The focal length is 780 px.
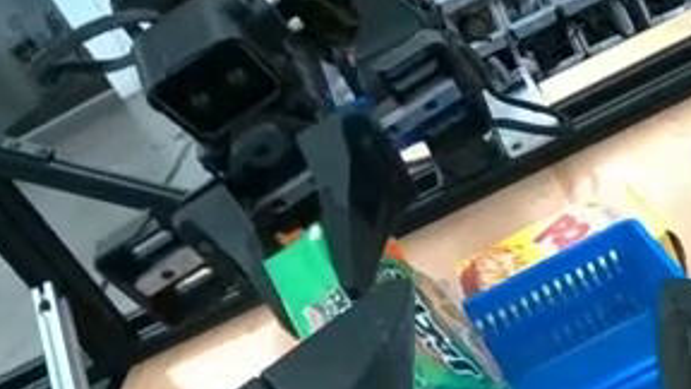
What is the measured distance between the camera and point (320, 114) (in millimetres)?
353

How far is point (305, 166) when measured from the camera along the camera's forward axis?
1.122 ft

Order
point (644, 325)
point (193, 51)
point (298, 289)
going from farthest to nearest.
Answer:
1. point (644, 325)
2. point (193, 51)
3. point (298, 289)

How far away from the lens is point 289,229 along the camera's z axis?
348mm

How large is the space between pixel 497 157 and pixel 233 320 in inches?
10.75

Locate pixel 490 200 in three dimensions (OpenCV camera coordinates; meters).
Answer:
(0.124, 0.005, 0.645)

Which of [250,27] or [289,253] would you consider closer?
[289,253]

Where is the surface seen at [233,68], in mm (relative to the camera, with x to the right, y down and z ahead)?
(-44, -52, 324)

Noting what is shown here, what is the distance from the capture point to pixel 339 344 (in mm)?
82

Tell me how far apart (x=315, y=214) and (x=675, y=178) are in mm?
300

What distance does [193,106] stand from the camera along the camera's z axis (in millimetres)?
332

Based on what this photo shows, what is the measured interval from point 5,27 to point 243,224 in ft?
17.403

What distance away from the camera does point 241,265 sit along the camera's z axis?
0.316 meters

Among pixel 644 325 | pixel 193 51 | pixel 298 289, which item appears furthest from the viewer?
pixel 644 325

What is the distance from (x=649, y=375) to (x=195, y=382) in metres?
0.422

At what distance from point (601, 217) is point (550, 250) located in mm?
40

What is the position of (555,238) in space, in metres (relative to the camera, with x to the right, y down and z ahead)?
(0.130, 0.027, 0.464)

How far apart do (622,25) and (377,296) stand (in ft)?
7.481

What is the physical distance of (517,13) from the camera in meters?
2.195

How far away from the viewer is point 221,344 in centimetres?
67.7

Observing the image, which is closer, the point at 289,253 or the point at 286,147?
the point at 289,253

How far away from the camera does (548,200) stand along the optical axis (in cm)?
59.5
